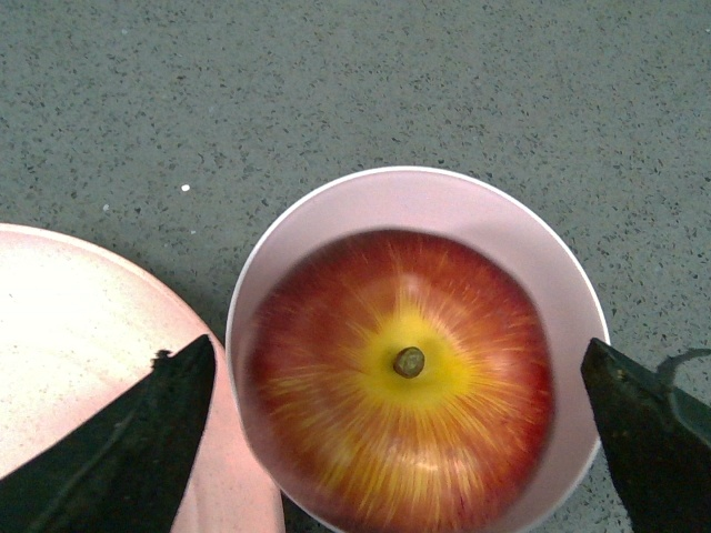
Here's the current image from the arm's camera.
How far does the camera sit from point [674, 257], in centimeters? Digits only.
20.7
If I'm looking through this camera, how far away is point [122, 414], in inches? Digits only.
2.8
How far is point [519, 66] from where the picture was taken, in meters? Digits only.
0.248
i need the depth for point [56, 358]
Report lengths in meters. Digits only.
0.150
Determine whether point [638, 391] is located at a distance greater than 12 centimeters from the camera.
no
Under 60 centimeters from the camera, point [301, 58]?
yes
